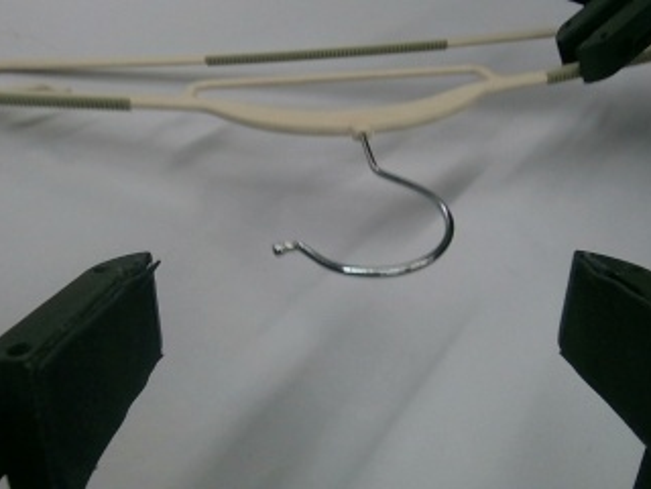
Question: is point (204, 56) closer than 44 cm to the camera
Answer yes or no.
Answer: Yes.

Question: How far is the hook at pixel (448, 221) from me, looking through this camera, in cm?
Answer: The camera is 21.3 cm from the hook at pixel (448, 221).

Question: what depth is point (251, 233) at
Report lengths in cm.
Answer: The depth is 19.5 cm.

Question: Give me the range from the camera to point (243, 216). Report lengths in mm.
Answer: Around 200 mm.

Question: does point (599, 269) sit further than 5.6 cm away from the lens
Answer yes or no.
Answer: Yes.

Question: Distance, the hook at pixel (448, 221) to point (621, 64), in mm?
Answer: Just about 109 mm.

